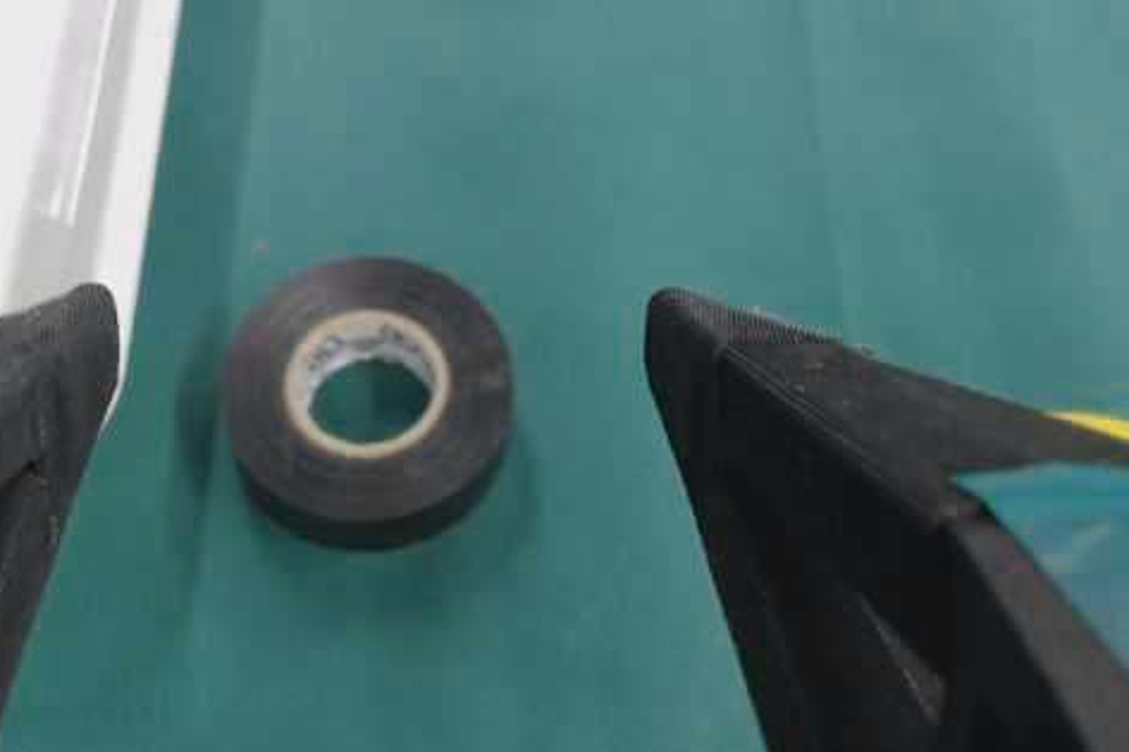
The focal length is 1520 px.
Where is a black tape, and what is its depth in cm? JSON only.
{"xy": [414, 488], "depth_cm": 33.1}
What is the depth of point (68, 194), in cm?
39.6
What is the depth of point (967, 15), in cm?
41.8
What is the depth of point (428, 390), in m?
0.36
